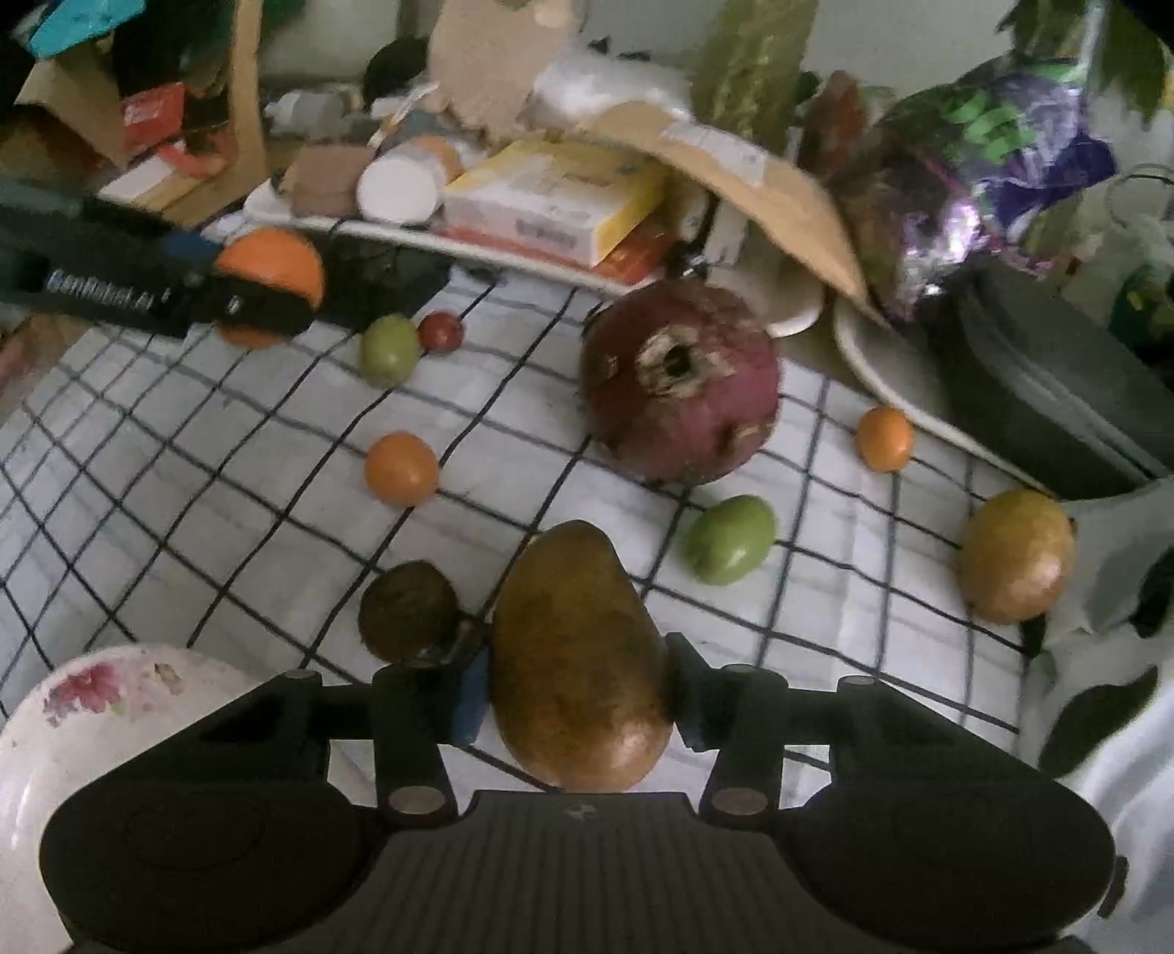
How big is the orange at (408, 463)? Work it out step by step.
Actual span ≈ 2.7 cm
Endpoints: (376, 496), (427, 445)
Apparent span = √((427 − 376)² + (496 − 445)²) = 72 px
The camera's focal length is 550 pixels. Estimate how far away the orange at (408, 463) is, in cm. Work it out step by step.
Depth = focal length × actual span / apparent span = 550 × 2.7 / 72 = 20.6 cm
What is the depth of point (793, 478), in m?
0.222
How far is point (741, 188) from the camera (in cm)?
22.2
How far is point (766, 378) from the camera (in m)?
0.172
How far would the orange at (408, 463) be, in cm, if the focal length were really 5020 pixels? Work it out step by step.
Depth = focal length × actual span / apparent span = 5020 × 2.7 / 72 = 188.2 cm
